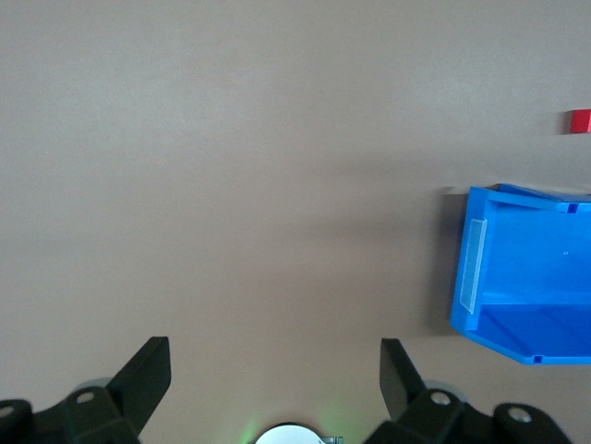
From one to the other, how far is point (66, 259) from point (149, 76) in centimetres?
33.4

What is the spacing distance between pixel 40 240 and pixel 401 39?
0.660 meters

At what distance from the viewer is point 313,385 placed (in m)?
0.678

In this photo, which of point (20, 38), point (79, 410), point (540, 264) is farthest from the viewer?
point (540, 264)

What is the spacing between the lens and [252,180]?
22.72 inches

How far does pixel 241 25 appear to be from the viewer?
0.520m

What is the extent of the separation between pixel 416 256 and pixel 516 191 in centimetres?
18.6

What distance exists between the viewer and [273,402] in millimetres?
686

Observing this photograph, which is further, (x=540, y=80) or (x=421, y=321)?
(x=421, y=321)

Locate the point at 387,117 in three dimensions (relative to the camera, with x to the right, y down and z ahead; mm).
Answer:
(140, -169, 559)

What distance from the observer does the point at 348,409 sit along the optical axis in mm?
695

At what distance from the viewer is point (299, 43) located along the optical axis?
1.733 ft

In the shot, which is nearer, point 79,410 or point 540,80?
point 79,410

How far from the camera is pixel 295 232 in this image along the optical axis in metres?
0.601

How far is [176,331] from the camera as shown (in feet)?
2.101

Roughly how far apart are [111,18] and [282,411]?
2.370ft

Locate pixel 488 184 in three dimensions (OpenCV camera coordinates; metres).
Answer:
(0.317, -0.069, 0.591)
